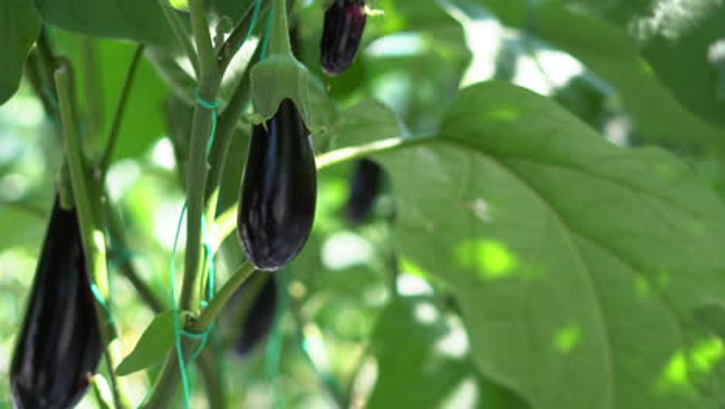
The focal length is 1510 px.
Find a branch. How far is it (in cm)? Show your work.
Position in the image: (120, 112)
Edges: (101, 178), (141, 44)
Span in pixels = √((141 - 101)² + (178 - 44)²) = 140 px
Actual span ≈ 14.2 cm
Distance from the camera = focal length × actual span / span in pixels = 1510 × 14.2 / 140 = 153.2 cm
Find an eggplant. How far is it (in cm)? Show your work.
Position in the image: (278, 191)
Edges: (268, 270), (288, 99)
Span in pixels = √((288 - 268)² + (270 - 99)²) = 172 px
Actual span ≈ 13.9 cm
Distance from the camera = focal length × actual span / span in pixels = 1510 × 13.9 / 172 = 122.0 cm
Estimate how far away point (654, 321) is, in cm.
177.1
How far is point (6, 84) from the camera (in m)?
1.38
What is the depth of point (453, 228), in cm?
184.2
